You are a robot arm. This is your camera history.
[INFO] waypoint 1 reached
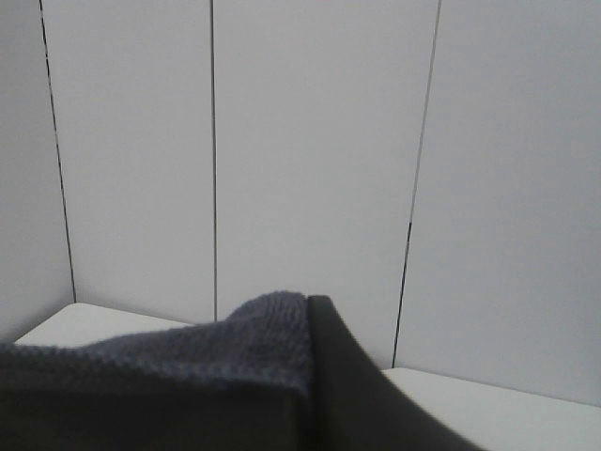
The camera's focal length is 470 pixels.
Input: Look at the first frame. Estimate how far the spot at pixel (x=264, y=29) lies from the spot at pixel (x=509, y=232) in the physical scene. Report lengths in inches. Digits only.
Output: 17.0
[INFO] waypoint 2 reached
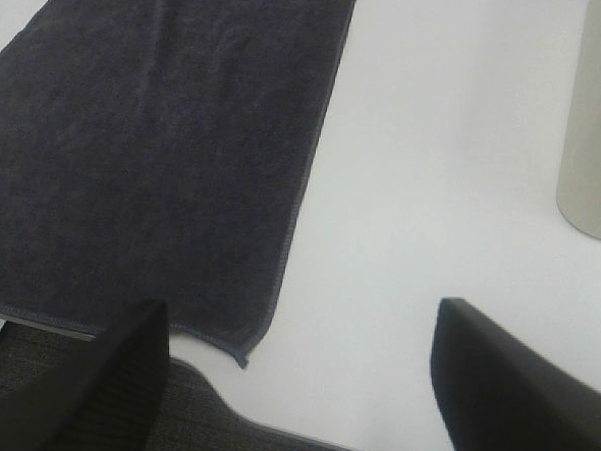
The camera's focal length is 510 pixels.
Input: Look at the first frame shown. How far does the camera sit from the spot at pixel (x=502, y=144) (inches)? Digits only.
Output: 24.1
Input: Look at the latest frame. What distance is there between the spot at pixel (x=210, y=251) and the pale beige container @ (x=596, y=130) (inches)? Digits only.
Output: 13.2
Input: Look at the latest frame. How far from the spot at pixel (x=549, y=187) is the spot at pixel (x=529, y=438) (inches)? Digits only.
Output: 14.4
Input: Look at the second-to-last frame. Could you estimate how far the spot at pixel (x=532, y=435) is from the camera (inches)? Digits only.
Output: 25.1
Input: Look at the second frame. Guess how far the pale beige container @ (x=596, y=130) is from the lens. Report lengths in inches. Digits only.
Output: 16.9
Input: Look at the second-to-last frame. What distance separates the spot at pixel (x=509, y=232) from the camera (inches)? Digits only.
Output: 25.5
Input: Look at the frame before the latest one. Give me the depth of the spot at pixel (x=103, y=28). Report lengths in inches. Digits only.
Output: 27.5
